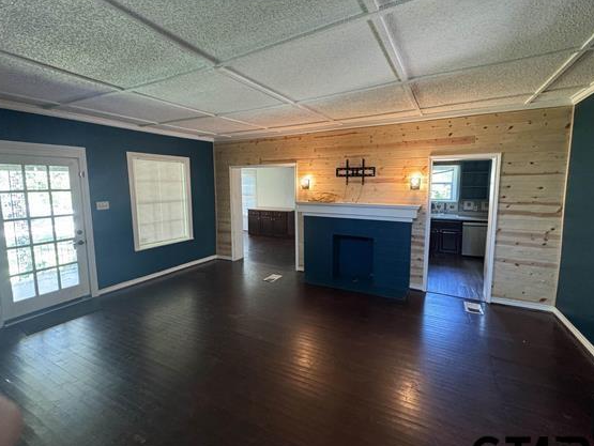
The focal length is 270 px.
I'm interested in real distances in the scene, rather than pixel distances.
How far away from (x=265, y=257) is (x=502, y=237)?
451 centimetres

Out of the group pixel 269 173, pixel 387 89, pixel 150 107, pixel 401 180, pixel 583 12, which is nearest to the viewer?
pixel 583 12

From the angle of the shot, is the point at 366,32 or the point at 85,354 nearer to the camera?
the point at 366,32

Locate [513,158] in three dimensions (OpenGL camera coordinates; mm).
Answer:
(2846, 854, -3547)

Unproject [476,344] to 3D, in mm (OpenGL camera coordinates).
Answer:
(1900, -1279, -2936)

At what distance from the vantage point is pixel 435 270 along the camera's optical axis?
5.28 metres

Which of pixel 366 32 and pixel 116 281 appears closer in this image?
pixel 366 32

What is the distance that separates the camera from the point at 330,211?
14.8 ft

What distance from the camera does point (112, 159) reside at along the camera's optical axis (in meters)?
4.29

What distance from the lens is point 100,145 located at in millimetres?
4104

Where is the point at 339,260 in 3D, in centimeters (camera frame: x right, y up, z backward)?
(75, -64, -479)

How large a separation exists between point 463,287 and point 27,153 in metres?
6.38

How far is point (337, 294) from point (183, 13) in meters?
3.86

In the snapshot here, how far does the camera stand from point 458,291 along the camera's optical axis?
4.28m

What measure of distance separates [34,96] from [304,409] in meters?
4.01

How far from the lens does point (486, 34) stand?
1672 millimetres

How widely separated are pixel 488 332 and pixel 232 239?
15.5ft

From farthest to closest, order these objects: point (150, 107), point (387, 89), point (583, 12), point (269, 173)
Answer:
point (269, 173) → point (150, 107) → point (387, 89) → point (583, 12)

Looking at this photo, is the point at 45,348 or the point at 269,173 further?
the point at 269,173

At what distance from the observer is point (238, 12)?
1.42 m

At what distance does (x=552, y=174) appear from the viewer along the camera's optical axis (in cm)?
338

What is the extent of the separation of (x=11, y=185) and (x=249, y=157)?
349 centimetres

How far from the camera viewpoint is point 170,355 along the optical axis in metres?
2.81
